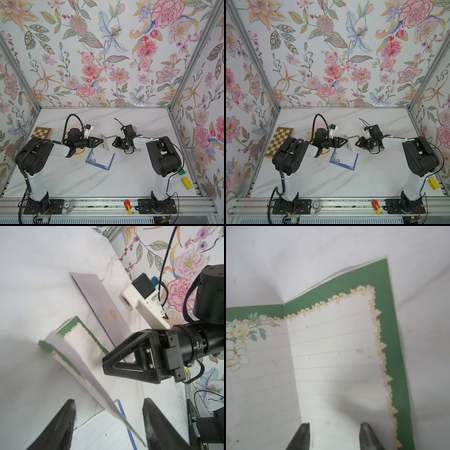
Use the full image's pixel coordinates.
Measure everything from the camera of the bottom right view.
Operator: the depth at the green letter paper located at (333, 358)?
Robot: approx. 105 mm
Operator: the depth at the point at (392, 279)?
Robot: approx. 82 mm
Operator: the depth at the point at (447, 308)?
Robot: approx. 70 mm
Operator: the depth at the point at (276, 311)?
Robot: approx. 123 mm
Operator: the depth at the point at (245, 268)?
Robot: approx. 158 mm
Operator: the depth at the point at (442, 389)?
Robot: approx. 73 mm
